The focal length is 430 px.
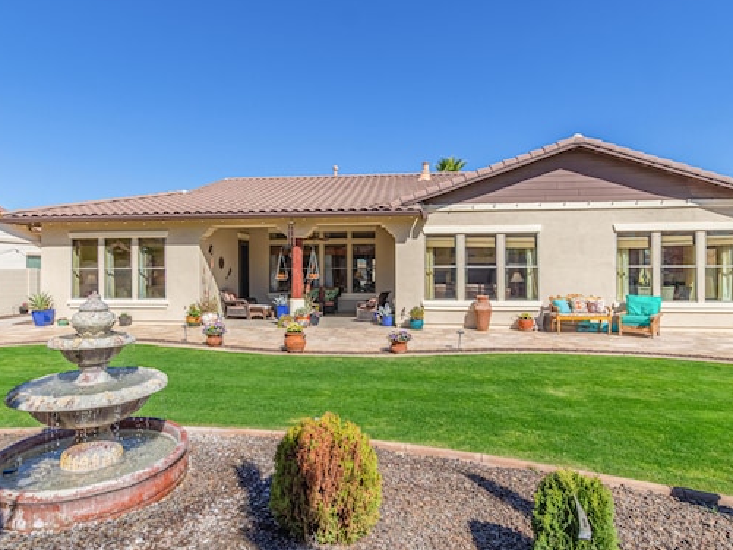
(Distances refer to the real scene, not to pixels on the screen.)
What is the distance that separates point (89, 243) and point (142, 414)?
10.2 metres

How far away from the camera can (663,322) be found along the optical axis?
1228 cm

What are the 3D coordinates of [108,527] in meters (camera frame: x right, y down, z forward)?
(-1.87, 1.83, 3.13)

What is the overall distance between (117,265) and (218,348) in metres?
6.19

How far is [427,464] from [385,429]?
94 centimetres

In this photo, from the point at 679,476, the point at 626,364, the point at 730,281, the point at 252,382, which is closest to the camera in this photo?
the point at 679,476

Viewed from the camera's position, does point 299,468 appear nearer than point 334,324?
Yes

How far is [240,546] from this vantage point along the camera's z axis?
2.90 m

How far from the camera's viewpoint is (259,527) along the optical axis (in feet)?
10.3

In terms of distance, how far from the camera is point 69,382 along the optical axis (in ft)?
12.1

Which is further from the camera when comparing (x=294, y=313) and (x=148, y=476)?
(x=294, y=313)

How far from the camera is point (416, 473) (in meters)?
4.00

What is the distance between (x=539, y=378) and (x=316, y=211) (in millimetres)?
7585

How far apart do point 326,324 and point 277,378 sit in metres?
6.07

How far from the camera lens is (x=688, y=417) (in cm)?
560

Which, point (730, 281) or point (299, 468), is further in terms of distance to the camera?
point (730, 281)

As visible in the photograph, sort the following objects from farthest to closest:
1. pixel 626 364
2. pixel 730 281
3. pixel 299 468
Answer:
pixel 730 281 > pixel 626 364 > pixel 299 468

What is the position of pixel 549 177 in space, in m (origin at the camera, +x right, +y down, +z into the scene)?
(5.21, -2.79, 12.47)

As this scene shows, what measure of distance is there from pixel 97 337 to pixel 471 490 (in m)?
3.41

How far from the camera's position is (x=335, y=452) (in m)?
2.96

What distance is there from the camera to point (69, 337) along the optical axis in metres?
3.57

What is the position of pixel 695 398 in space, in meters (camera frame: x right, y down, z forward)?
(4.72, 1.77, 6.39)

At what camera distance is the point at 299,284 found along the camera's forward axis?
1309 centimetres
